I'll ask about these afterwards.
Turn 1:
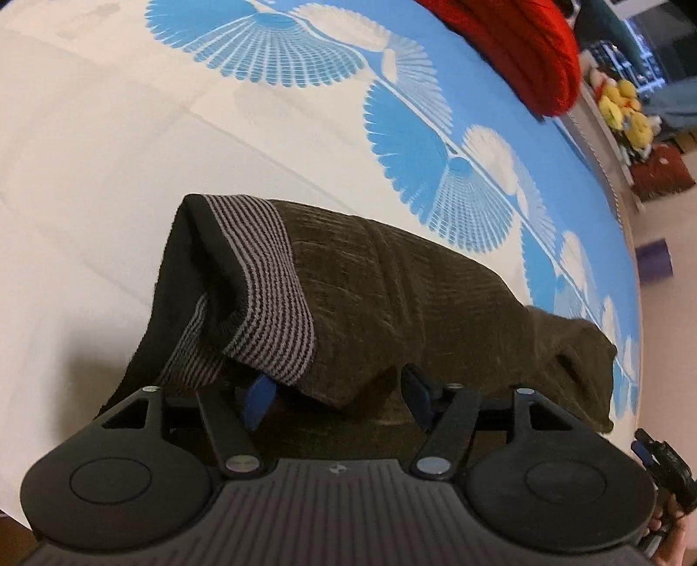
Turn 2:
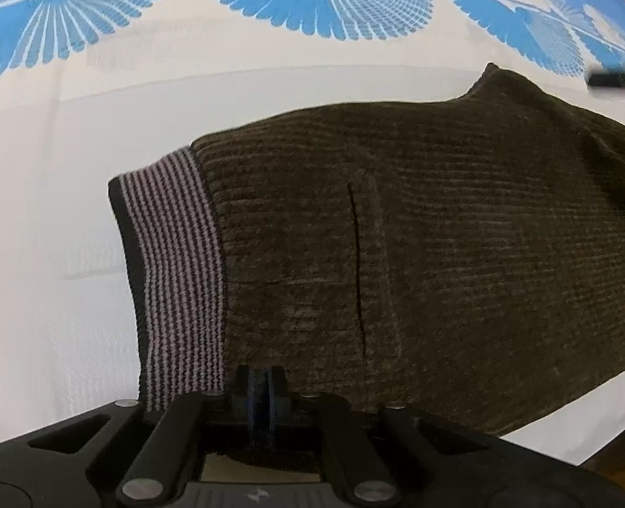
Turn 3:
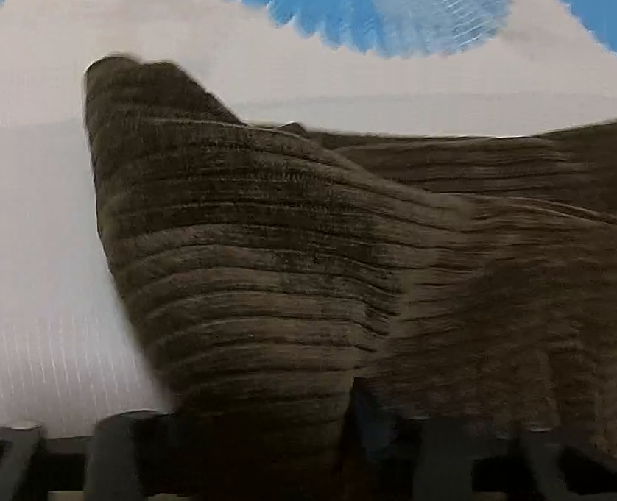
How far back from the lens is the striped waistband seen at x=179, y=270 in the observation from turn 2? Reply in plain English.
166 mm.
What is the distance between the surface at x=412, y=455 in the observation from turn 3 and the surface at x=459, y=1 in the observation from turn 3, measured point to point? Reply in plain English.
It's about 307 mm.
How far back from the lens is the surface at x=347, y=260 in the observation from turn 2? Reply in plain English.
Its depth is about 193 mm.
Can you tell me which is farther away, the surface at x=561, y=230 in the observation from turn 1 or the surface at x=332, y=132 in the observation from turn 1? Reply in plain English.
That would be the surface at x=561, y=230 in the observation from turn 1.
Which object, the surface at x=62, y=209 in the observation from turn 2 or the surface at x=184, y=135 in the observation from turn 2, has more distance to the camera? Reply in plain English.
The surface at x=184, y=135 in the observation from turn 2, I'd say.
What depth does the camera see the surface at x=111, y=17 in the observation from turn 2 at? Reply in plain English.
286 mm from the camera.
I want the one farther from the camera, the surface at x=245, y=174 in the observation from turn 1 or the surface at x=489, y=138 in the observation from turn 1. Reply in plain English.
I think the surface at x=489, y=138 in the observation from turn 1.
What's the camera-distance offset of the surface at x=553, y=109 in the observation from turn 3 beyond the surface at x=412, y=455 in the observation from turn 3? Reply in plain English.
219 mm.
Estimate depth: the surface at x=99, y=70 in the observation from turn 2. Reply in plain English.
I'd say 260 mm.
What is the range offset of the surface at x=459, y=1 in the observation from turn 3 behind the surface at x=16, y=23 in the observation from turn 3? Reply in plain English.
The surface at x=459, y=1 in the observation from turn 3 is farther by 110 mm.
